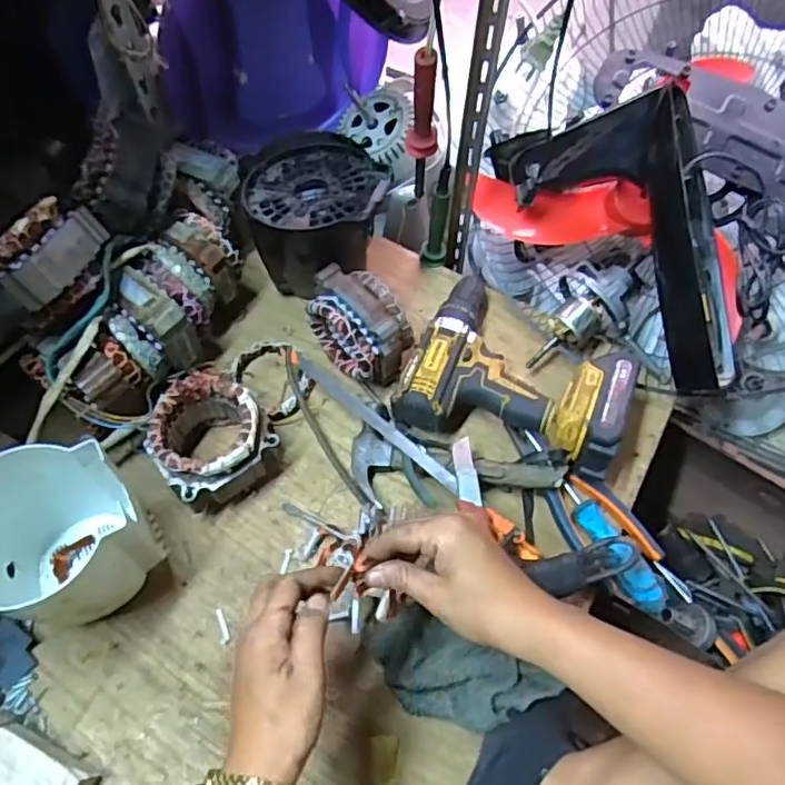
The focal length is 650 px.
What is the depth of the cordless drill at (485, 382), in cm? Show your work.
Edge pixels: (416, 344), (619, 446)
Physical span parallel to the image plane ≈ 23.1 cm
Span in pixels = √((619 − 416)² + (446 − 344)²) = 227 px
Distance from the camera = focal length × physical span ÷ span in pixels = 650 × 23.1 ÷ 227 = 66.1 cm
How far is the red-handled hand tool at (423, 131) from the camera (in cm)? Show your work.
Edge pixels: (421, 47), (421, 197)
Physical span parallel to the image plane ≈ 14.0 cm
Span in pixels = 197 − 47 = 150 px
Distance from the camera = focal length × physical span ÷ span in pixels = 650 × 14.0 ÷ 150 = 60.7 cm
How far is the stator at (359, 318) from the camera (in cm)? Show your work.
Edge pixels: (323, 268), (395, 381)
Physical span parallel to the image plane ≈ 13.5 cm
Span in pixels = √((395 − 323)² + (381 − 268)²) = 134 px
Distance from the camera = focal length × physical span ÷ span in pixels = 650 × 13.5 ÷ 134 = 65.5 cm
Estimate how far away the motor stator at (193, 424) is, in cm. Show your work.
Edge pixels: (173, 381), (246, 494)
Physical span parallel to the image plane ≈ 13.0 cm
Span in pixels = √((246 − 173)² + (494 − 381)²) = 135 px
Distance from the camera = focal length × physical span ÷ span in pixels = 650 × 13.0 ÷ 135 = 62.6 cm
